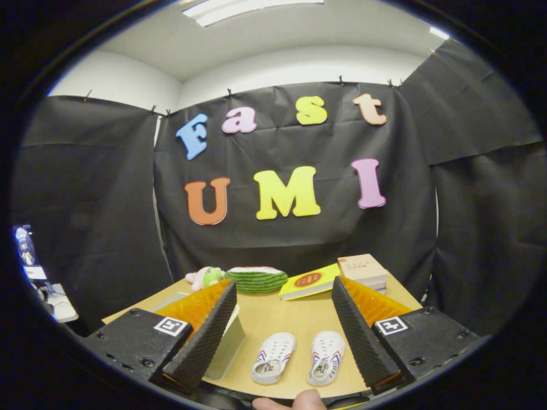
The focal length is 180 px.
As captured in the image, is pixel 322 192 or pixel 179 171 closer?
pixel 322 192

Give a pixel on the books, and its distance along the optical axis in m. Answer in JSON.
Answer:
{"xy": [363, 270], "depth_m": 0.606}

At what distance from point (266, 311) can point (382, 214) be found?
77.0 centimetres

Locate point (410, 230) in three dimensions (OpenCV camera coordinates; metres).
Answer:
(0.732, 0.156, 0.775)

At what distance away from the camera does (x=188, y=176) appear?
3.520 feet

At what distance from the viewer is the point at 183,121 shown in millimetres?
1091

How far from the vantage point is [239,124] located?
101.0 cm

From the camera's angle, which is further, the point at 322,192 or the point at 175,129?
the point at 175,129

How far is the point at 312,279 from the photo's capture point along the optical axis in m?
0.70

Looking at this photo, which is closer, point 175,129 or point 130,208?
point 130,208

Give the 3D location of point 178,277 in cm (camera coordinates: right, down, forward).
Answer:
(-68.8, 58.5, 107.8)

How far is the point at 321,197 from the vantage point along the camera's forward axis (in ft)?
3.01

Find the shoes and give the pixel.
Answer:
[280,352]

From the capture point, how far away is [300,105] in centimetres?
93.0

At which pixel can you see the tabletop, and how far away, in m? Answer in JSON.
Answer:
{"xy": [280, 313], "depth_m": 0.576}

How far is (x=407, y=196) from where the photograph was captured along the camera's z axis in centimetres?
78.5

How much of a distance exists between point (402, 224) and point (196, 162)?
1276 millimetres

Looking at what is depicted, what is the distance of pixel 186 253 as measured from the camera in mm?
1069

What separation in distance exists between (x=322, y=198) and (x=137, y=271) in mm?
1264

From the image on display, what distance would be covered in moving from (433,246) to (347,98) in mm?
1130
